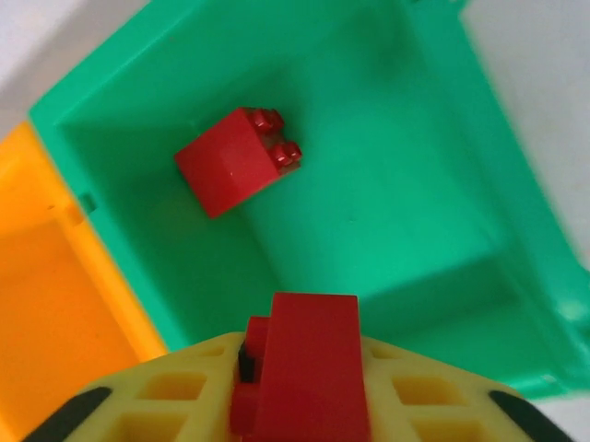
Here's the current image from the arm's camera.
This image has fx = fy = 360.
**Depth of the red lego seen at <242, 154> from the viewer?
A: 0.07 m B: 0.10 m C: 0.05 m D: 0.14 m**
D

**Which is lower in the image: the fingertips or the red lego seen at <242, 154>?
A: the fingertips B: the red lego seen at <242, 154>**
A

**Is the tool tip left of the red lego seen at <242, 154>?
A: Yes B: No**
B

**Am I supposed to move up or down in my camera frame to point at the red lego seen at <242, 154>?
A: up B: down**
A

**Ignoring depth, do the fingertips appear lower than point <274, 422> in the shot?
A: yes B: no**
B

